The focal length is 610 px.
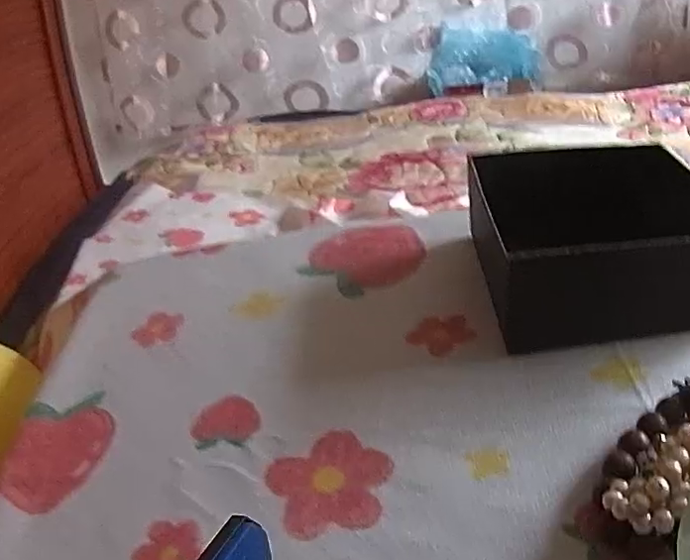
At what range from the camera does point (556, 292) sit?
10.32 inches

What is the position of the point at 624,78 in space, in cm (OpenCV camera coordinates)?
(96.3, -75.9, 196.4)

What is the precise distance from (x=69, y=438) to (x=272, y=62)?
1.957 meters

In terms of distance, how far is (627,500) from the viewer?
0.179m

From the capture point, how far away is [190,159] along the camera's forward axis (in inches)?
52.26

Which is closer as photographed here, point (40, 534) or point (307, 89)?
point (40, 534)

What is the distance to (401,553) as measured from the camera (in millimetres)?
205

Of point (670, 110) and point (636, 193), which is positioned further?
point (670, 110)

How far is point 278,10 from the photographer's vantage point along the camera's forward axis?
77.10 inches

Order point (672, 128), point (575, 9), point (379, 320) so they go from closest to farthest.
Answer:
point (379, 320) < point (672, 128) < point (575, 9)

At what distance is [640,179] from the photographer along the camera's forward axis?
13.83 inches

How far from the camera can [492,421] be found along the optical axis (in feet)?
0.823

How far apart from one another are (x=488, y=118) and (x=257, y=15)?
1053 millimetres

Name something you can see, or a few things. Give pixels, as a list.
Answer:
- floral quilt (479,139)
- pearl necklace (682,471)

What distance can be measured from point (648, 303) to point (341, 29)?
1942 millimetres

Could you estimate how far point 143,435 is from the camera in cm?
28.5

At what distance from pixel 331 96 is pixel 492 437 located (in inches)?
79.18

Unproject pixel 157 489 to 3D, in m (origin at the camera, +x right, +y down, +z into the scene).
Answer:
(-0.089, 0.089, 0.255)
